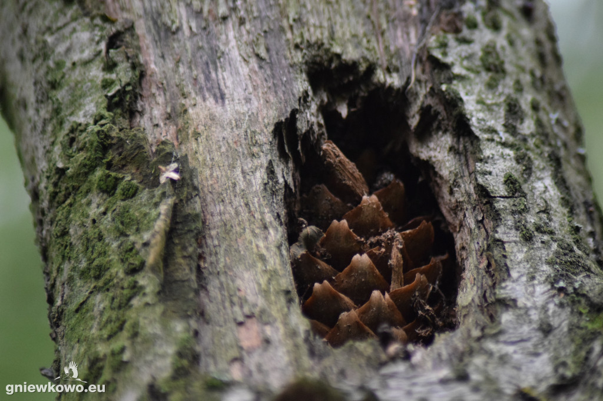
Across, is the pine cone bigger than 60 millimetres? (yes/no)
no
